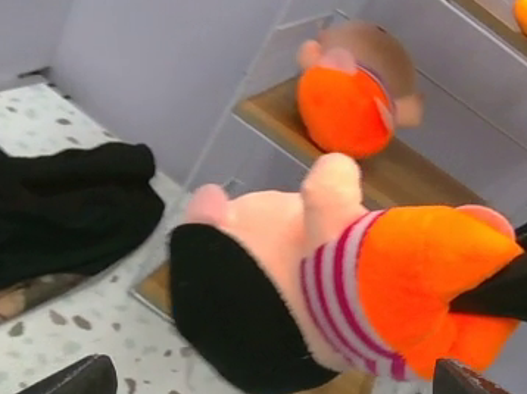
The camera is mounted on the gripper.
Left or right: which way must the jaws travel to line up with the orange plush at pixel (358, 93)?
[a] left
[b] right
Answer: b
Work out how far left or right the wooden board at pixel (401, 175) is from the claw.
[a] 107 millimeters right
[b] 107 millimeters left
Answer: a
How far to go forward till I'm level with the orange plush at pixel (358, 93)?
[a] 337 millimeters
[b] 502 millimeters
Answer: a
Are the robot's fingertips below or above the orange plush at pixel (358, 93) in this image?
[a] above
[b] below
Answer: b
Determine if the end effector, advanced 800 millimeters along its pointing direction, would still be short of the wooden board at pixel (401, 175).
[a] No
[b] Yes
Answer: a
